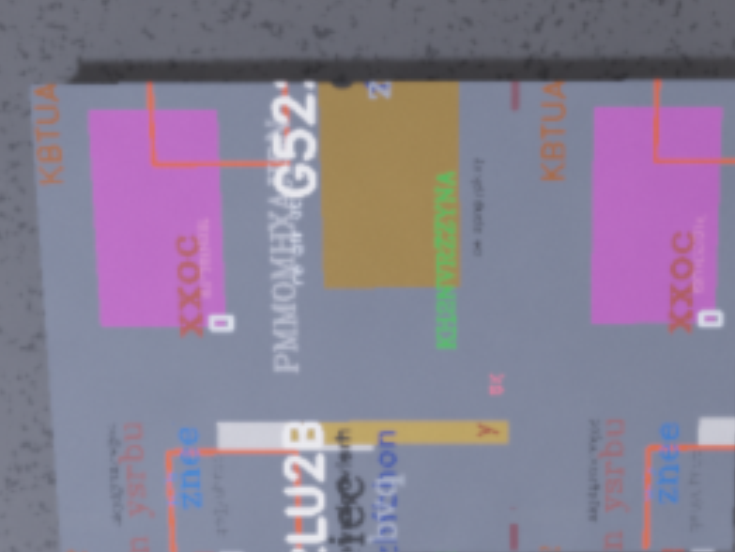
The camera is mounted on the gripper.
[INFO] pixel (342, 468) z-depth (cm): 42.3
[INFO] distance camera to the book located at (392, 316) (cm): 41.7
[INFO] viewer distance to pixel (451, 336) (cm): 41.7
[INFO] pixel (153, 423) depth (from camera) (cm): 42.4
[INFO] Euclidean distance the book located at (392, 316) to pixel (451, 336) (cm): 2.0
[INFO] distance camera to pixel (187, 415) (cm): 42.4
